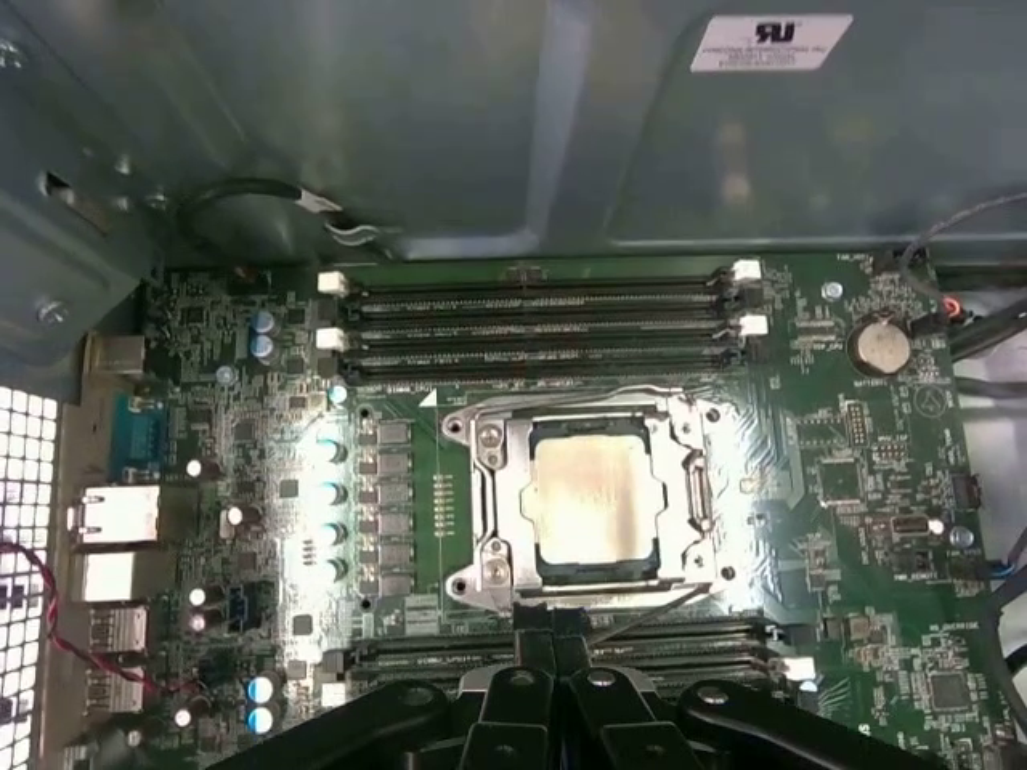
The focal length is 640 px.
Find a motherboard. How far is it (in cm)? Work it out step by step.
Pixel: (382, 456)
Edges: (88, 526), (979, 509)
Apparent span = √((979 − 88)² + (526 − 509)²) = 891 px
True span ≈ 30.4 cm
Depth = focal length × true span ÷ apparent span = 640 × 30.4 ÷ 891 = 21.8 cm
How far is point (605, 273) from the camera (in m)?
0.24
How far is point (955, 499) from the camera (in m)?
0.23
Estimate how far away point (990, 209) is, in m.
0.22
